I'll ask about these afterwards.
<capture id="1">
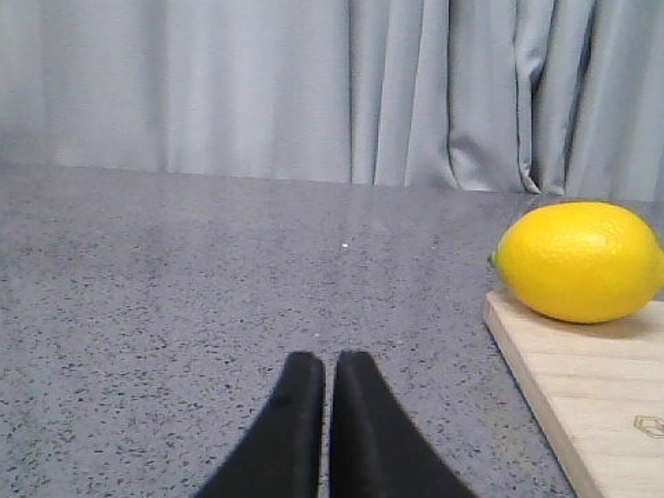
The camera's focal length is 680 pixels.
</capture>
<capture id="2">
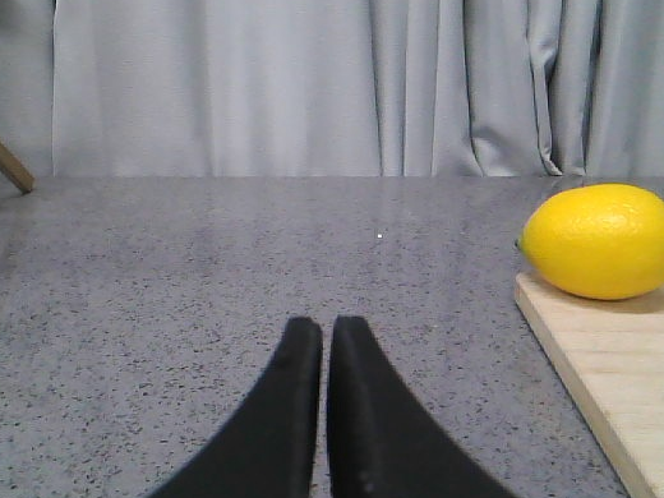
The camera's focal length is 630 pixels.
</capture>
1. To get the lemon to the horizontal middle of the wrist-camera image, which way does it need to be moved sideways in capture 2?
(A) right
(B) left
B
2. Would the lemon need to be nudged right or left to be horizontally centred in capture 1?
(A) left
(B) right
A
